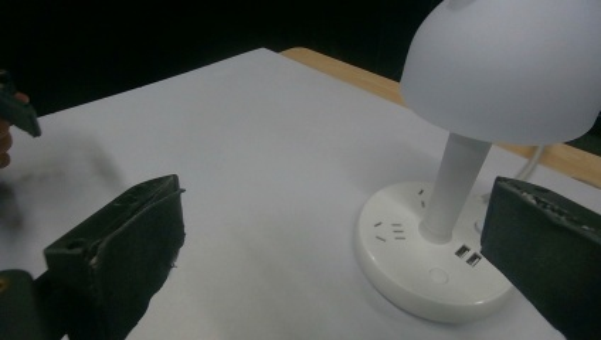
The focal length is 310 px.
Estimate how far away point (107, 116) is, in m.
0.431
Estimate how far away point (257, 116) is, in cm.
42.3
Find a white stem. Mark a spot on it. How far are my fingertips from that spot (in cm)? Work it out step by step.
Where the fingertips would meet: at (324, 187), depth ~ 11.2 cm
White stem: at (467, 150), depth ~ 17.7 cm
Ahead = object depth - fingertip depth = 17.7 - 11.2 = 6.5 cm
Right of the fingertips ~ 8.7 cm
Down from the fingertips ~ -1.7 cm
Total distance = sqrt(ahead**2 + right**2 + down**2) = sqrt(6.5**2 + 8.7**2 + (-1.7)**2) = 11.0 cm
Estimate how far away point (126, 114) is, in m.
0.435
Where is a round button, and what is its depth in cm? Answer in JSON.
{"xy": [438, 275], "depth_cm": 20.8}
